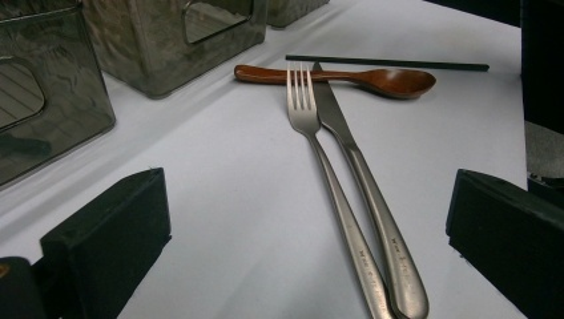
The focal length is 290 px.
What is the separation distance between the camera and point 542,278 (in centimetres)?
5.9

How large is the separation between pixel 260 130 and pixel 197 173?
0.058 m

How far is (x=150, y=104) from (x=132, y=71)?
0.027m

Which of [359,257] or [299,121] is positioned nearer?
[359,257]

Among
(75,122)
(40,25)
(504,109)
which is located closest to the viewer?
(40,25)

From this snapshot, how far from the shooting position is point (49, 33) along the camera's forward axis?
0.141m

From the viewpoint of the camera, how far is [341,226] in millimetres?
163

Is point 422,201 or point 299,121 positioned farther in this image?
point 299,121

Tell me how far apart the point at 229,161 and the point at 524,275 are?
0.156 meters

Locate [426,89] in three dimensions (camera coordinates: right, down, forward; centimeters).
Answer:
(12.9, -6.3, 25.8)

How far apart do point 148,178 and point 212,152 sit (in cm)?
11.8

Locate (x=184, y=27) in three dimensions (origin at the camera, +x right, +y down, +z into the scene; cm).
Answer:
(-7.0, -9.5, 20.5)

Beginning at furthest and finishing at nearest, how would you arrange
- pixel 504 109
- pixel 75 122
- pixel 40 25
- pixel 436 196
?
pixel 504 109 > pixel 436 196 > pixel 75 122 > pixel 40 25

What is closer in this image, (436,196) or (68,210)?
(68,210)

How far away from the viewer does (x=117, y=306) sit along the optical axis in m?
0.063

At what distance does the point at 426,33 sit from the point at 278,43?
21.3cm

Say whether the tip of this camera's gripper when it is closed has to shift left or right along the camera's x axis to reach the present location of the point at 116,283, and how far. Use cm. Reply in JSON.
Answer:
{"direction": "left", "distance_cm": 4.6}

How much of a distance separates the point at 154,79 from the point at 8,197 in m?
0.111

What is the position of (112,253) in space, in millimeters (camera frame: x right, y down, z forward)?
(-36, 20, 61)

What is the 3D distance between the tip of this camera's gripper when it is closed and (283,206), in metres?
0.061

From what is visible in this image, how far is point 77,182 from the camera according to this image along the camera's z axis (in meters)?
0.164

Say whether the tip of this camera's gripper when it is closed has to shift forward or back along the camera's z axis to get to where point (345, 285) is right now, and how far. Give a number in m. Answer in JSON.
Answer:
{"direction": "forward", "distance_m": 0.030}

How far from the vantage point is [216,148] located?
196 millimetres

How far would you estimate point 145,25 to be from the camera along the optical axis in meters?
0.184

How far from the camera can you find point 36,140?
0.156 meters

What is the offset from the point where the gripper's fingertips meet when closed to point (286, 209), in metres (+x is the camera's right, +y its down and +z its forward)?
(-0.007, 0.022, 0.056)

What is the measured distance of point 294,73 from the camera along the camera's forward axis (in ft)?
0.833
